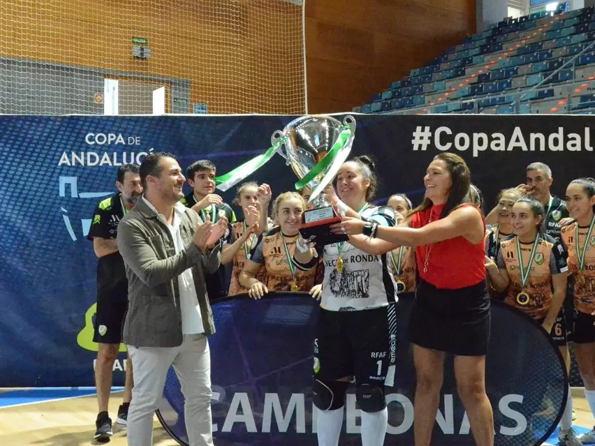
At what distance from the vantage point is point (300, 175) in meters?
3.02

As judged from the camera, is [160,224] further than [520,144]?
No

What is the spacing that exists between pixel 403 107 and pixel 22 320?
35.6 feet

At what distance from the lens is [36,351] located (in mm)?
5768

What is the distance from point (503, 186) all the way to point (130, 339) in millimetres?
3537

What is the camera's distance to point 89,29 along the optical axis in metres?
12.0

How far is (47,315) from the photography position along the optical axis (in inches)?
227

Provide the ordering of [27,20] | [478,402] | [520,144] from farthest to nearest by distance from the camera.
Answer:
[27,20] → [520,144] → [478,402]

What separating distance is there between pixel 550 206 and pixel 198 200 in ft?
8.29

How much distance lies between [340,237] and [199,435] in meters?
1.31

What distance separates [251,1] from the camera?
44.0ft

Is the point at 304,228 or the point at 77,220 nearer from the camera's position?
the point at 304,228

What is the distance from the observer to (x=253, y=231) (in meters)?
3.91

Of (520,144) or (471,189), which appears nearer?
(471,189)

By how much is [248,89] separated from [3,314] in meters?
8.19

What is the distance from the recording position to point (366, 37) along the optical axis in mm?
16534

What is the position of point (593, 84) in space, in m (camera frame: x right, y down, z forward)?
(5.23, -2.45, 11.78)

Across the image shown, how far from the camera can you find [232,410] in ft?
12.5

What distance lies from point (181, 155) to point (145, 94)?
23.5 ft

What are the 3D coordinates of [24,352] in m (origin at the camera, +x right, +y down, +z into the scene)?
(-2.27, 1.08, 5.77)

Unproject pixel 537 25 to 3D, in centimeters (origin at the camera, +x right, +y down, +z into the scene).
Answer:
(588, -484, 1641)

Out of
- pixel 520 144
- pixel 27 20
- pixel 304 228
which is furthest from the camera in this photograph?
pixel 27 20

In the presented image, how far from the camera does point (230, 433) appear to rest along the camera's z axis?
3798mm
